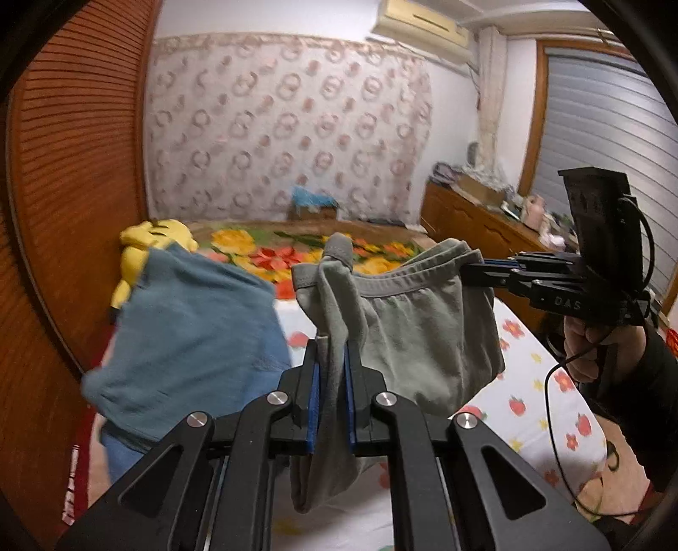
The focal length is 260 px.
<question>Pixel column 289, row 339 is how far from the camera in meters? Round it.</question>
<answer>0.4 m</answer>
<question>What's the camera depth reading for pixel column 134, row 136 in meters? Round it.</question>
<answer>0.8 m</answer>
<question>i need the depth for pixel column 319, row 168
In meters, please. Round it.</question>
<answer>2.0 m</answer>
